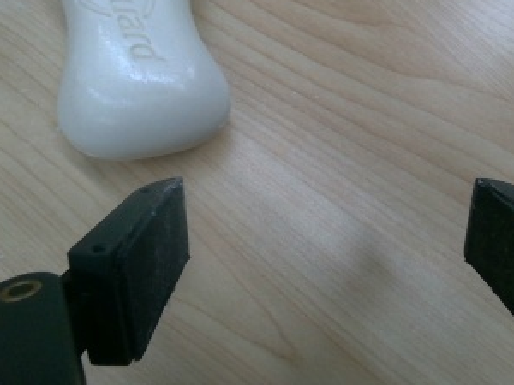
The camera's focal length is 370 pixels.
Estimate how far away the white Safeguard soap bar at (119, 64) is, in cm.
10.7
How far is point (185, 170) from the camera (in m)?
0.129
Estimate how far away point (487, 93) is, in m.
0.157
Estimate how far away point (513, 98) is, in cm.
15.8
